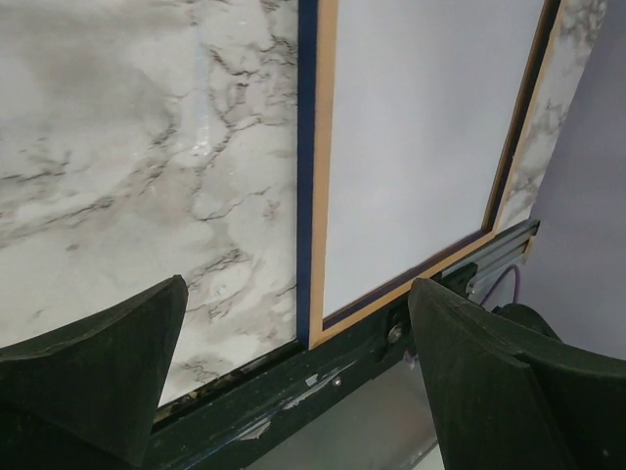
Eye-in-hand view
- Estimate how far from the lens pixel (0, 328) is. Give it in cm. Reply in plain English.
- From the look of it, pixel (0, 328) is 19.4 cm from the camera.
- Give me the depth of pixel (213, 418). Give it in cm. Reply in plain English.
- Looking through the camera, pixel (213, 418) is about 33.8 cm away.
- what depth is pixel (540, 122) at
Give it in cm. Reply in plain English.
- Pixel (540, 122) has a depth from the camera of 53.2 cm.
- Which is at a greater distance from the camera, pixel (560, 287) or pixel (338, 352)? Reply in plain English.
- Of pixel (560, 287) and pixel (338, 352), the one sitting further away is pixel (560, 287).
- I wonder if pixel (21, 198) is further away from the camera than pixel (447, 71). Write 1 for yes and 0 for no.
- 0
